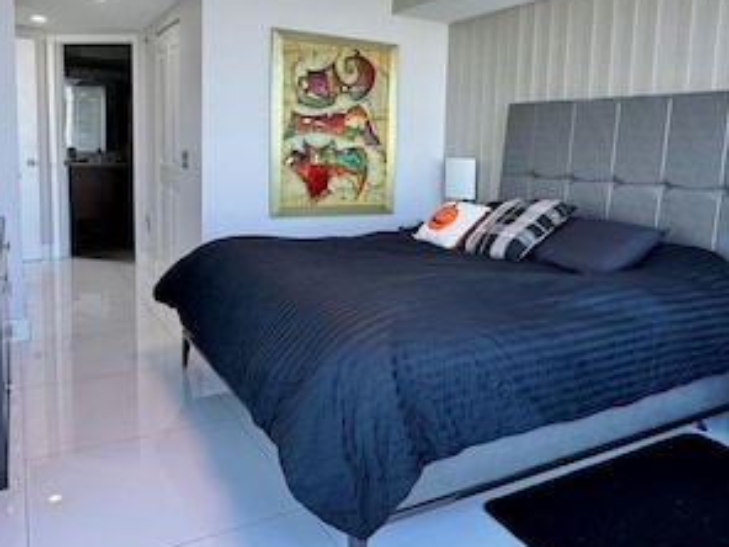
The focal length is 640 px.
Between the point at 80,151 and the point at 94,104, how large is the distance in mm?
535

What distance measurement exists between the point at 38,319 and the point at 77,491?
7.95ft

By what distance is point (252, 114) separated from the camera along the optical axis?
4.19m

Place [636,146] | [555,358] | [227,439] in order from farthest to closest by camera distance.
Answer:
[636,146] → [227,439] → [555,358]

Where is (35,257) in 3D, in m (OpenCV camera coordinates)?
(-3.08, -0.19, 6.37)

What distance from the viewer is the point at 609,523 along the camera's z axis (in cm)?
207

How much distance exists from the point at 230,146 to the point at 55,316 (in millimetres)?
1627

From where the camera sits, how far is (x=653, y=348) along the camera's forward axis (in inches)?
85.9

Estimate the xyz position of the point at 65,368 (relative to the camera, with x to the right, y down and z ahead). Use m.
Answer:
(-1.51, 0.46, 3.47)

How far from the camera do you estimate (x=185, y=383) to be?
327 centimetres

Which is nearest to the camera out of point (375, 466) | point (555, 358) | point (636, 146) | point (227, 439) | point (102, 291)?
point (375, 466)

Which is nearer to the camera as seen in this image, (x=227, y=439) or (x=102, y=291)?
(x=227, y=439)

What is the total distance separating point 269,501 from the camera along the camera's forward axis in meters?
2.23

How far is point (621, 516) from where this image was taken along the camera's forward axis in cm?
211

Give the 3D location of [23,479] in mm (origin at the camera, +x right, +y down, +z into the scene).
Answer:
(-1169, 698, 2400)

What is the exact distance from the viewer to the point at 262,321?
7.26 ft

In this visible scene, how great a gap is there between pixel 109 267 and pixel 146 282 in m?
0.82

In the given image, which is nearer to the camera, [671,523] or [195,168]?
[671,523]

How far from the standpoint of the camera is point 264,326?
2176 mm

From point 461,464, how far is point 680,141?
203 cm

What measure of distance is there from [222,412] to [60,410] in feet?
2.29

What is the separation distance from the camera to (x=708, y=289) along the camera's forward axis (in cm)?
246
